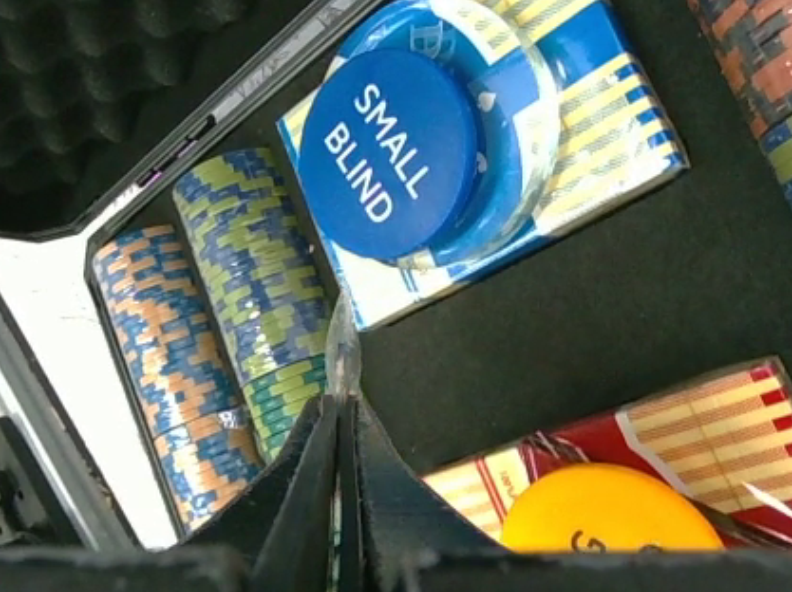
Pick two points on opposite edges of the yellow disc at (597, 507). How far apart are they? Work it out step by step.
True span ≈ 3.6 cm
Edges: (513, 507), (694, 507)
Apparent span = 694 - 513 = 181 px
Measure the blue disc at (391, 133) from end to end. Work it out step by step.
True span ≈ 4.7 cm
Edges: (375, 256), (403, 51)
Apparent span = √((403 - 375)² + (256 - 51)²) = 207 px
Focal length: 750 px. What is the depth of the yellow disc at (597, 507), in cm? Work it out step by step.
Distance = focal length × true span / apparent span = 750 × 3.6 / 181 = 14.9 cm
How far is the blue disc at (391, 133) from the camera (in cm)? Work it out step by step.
Distance = focal length × true span / apparent span = 750 × 4.7 / 207 = 17.0 cm
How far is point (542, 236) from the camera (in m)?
0.167
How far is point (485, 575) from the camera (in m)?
0.036
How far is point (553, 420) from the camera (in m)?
0.178
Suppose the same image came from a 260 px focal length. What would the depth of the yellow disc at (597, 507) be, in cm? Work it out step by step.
Distance = focal length × true span / apparent span = 260 × 3.6 / 181 = 5.2 cm
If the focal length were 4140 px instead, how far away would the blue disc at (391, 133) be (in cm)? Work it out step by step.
Distance = focal length × true span / apparent span = 4140 × 4.7 / 207 = 94.0 cm
